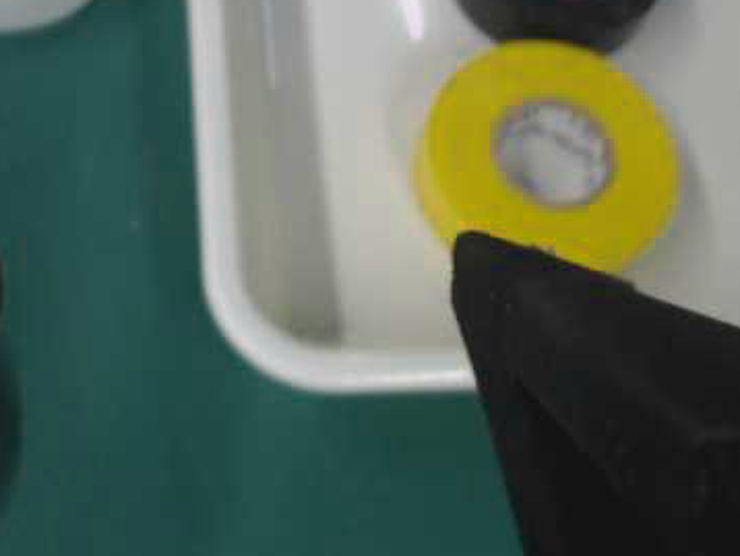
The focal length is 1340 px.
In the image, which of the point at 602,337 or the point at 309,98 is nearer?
the point at 602,337

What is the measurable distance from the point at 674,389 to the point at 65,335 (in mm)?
279

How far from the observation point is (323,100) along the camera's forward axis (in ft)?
1.335

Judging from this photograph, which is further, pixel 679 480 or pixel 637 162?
pixel 637 162

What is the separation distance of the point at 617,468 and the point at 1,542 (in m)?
0.258

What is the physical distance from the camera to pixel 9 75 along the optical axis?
0.390 meters

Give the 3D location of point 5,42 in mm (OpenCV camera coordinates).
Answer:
(-110, -71, 395)

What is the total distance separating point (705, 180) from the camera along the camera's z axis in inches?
16.60

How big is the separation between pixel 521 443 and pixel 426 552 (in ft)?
0.745

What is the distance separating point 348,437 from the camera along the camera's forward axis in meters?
0.364

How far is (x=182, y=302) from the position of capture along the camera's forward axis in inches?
14.59

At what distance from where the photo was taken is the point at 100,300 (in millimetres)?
366

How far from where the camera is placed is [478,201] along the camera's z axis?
38.0 cm

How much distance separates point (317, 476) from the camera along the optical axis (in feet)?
1.172

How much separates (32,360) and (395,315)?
0.335 ft

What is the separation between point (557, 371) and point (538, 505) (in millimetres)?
17

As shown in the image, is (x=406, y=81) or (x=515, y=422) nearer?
(x=515, y=422)

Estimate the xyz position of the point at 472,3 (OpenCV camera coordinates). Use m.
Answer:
(0.032, -0.086, 0.421)

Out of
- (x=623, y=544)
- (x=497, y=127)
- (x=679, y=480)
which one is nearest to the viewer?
(x=679, y=480)

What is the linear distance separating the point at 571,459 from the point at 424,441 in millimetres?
239

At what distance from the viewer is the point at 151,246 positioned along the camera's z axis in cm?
37.6

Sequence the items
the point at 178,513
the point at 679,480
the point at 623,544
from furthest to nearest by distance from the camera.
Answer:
the point at 178,513 → the point at 623,544 → the point at 679,480

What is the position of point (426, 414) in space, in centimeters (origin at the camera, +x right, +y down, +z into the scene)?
(1.5, 3.7, 37.1)
